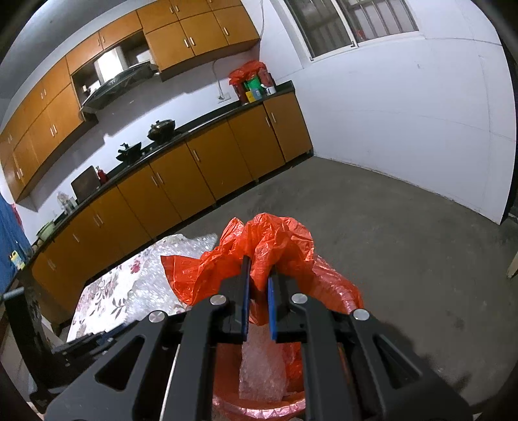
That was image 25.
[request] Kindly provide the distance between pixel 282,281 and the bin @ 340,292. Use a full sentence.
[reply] Pixel 282,281 and the bin @ 340,292 are 0.21m apart.
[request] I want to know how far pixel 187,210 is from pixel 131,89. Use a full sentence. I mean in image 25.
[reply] The segment joining pixel 187,210 and pixel 131,89 has a length of 1.56m.
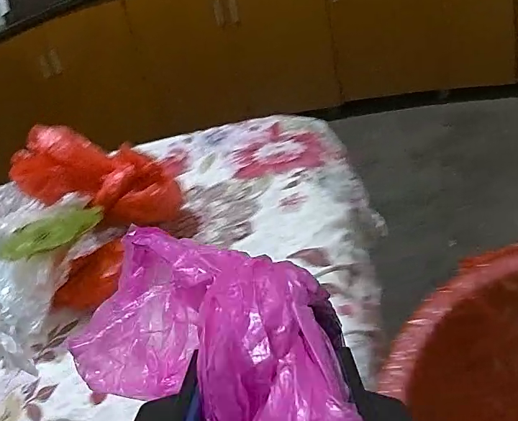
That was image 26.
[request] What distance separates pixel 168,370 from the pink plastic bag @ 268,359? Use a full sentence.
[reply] A straight line from pixel 168,370 to the pink plastic bag @ 268,359 would be 0.05m long.
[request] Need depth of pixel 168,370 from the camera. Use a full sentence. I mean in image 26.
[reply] Pixel 168,370 has a depth from the camera of 0.13m.
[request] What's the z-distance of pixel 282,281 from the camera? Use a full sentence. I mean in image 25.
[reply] The depth of pixel 282,281 is 0.09m.
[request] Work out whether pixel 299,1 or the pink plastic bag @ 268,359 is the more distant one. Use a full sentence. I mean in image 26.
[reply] From the camera's viewpoint, the farther of pixel 299,1 and the pink plastic bag @ 268,359 is pixel 299,1.
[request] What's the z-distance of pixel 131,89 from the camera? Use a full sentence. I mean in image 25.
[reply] Pixel 131,89 is at a depth of 1.57m.
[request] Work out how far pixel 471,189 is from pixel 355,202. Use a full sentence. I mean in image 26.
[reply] The estimated distance from pixel 355,202 to pixel 471,189 is 0.95m.
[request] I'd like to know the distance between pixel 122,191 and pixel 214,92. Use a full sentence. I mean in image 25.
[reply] Between pixel 122,191 and pixel 214,92, the distance is 1.46m.
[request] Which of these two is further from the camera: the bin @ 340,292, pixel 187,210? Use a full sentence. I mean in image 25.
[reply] Of the bin @ 340,292 and pixel 187,210, the more remote from the camera is pixel 187,210.
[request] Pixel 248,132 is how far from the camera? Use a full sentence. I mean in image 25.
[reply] Pixel 248,132 lies at roughly 1.74m from the camera.
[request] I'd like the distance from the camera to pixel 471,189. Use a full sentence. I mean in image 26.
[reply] The camera is separated from pixel 471,189 by 1.22m.
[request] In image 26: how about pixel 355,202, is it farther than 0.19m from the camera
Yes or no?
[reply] Yes.
